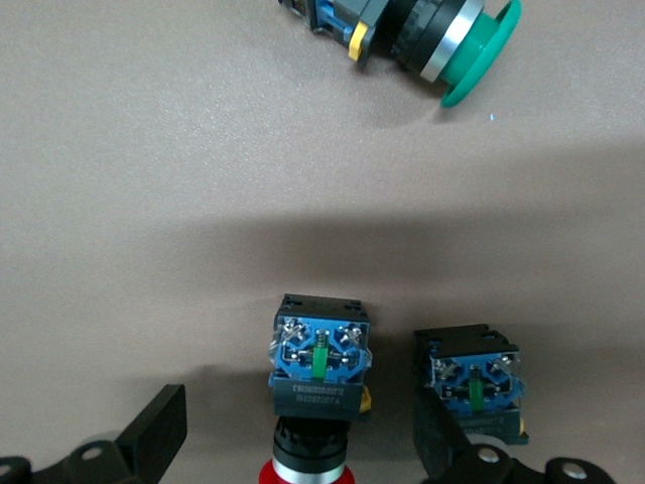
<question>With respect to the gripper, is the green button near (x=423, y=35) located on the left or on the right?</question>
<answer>right</answer>
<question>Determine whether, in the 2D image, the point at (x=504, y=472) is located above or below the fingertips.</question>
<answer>below</answer>
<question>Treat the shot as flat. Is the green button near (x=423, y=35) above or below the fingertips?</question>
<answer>above</answer>
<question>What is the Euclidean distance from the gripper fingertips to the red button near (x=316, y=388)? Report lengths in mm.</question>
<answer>26</answer>
